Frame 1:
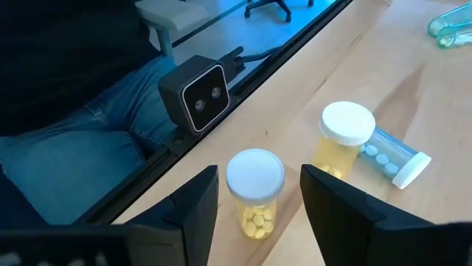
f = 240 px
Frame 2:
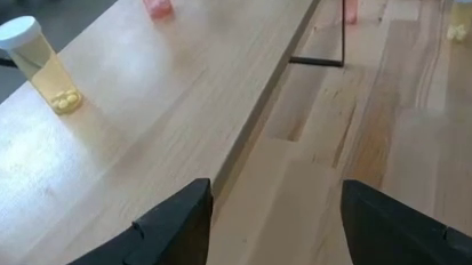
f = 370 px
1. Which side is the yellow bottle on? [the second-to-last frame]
right
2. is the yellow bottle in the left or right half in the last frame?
left
